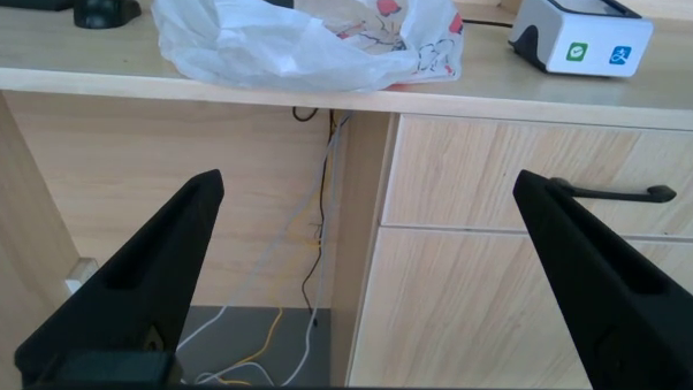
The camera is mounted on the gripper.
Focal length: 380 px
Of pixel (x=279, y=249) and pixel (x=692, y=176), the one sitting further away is pixel (x=279, y=249).
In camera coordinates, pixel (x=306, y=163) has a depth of 89.8 cm.
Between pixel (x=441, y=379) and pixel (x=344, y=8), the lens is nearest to pixel (x=344, y=8).
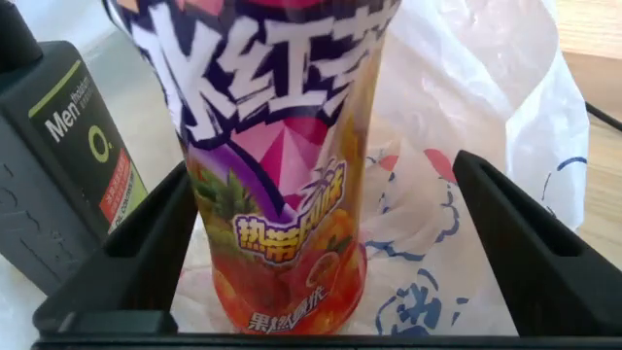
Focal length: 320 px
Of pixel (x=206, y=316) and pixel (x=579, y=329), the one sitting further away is pixel (x=206, y=316).
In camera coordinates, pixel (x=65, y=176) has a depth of 10.7 cm.
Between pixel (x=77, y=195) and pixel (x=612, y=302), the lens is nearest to pixel (x=612, y=302).
